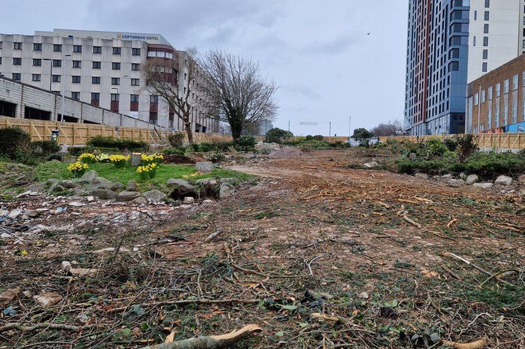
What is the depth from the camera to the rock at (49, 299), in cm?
328.8
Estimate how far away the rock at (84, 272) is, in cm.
390.0
